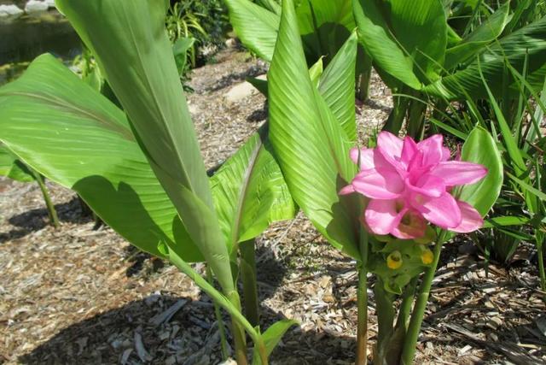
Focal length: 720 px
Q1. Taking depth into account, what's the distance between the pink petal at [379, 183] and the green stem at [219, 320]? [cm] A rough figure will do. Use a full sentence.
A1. The direct distance between the pink petal at [379, 183] and the green stem at [219, 320] works out to 23 cm.

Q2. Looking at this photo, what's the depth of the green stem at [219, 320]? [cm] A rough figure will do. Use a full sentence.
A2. The camera sees the green stem at [219, 320] at a depth of 69 cm.

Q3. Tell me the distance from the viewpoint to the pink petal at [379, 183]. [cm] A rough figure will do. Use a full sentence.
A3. The pink petal at [379, 183] has a depth from the camera of 55 cm.

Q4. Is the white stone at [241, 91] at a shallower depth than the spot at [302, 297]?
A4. No.

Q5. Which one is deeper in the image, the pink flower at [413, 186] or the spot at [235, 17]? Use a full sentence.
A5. Of the spot at [235, 17] and the pink flower at [413, 186], the one farther from the camera is the spot at [235, 17].

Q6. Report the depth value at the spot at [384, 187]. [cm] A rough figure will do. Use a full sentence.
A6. The distance from the camera to the spot at [384, 187] is 55 cm.

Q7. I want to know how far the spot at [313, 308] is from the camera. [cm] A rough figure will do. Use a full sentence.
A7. The z-distance from the camera to the spot at [313, 308] is 85 cm.

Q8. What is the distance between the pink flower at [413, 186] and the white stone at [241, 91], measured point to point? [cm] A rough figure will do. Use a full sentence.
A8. A straight line from the pink flower at [413, 186] to the white stone at [241, 91] would be 138 cm long.

